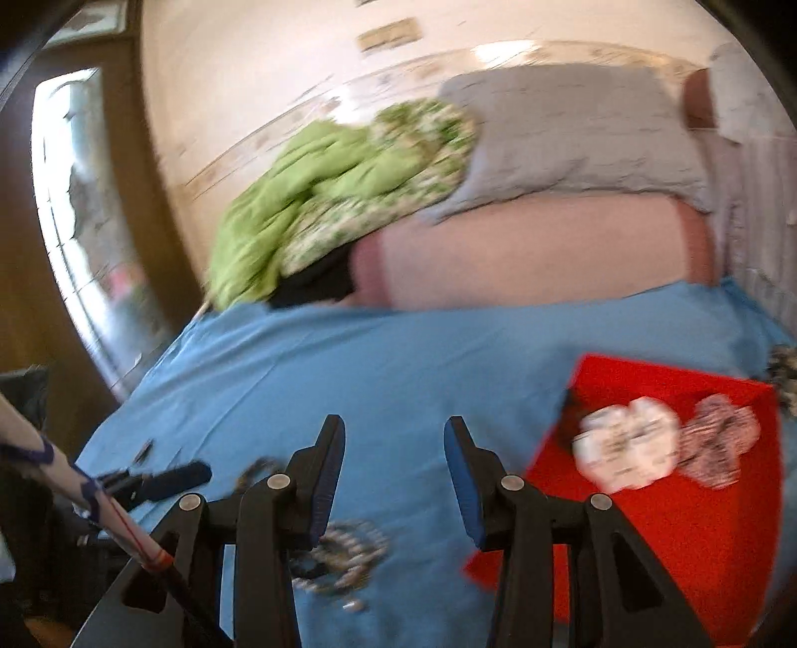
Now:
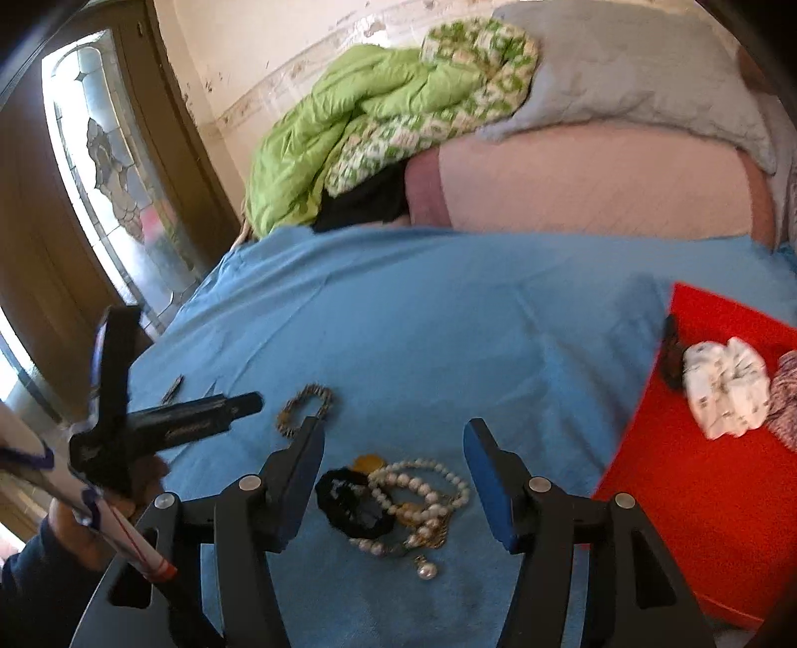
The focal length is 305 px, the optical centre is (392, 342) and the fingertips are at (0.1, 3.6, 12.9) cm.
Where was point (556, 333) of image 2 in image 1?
[474, 407]
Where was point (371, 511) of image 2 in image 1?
[310, 559]
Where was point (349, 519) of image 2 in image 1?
[295, 564]
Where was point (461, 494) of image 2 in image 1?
[382, 546]
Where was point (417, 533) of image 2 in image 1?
[345, 576]
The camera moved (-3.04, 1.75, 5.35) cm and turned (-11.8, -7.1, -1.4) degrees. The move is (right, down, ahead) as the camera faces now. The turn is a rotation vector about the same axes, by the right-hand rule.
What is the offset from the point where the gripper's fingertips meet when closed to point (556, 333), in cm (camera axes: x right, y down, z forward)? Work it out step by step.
Match in image 1: (474, 407)
Lens distortion: too large to triangulate
Depth by eye: about 26.0 cm
Right of the camera: about 15.6 cm
Down from the camera: about -0.9 cm
From the fingertips = (right, down, depth) - fingertips = (15.6, -0.9, 26.0) - (0.1, 3.6, 12.9) = (15.5, -4.5, 13.1) cm
Between the fingers? no
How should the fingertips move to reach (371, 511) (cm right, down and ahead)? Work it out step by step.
Match in image 1: (310, 559)
Lens distortion: too large to triangulate
Depth by eye: about 18.2 cm
Right of the camera: about -1.4 cm
Down from the camera: about 11.3 cm
From the fingertips = (right, down, depth) - fingertips = (-1.4, 11.3, 18.2) - (0.1, 3.6, 12.9) = (-1.5, 7.7, 5.3) cm
Between the fingers? no
